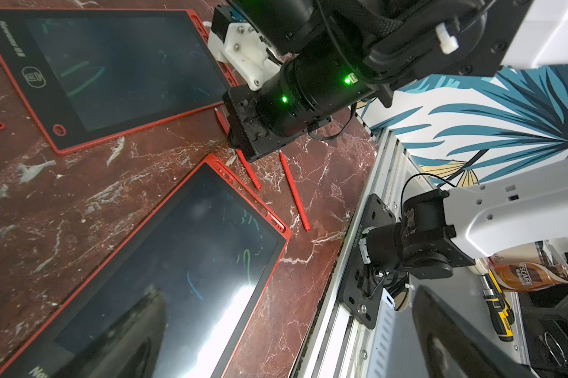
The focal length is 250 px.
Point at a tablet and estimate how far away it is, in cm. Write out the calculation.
Location: (109, 72)
Opposite edges: (13, 84), (201, 23)
Size in pixels = √((201 - 13)² + (84 - 23)²) = 198 px
Physical size ≈ 22.6 cm
Distance = focal length × physical size / size in pixels = 250 × 22.6 / 198 = 28.5 cm
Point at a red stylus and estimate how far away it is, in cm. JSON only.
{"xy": [283, 159], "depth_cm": 37.4}
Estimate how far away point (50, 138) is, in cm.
21.8
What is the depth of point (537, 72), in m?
0.438
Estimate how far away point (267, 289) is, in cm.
29.0
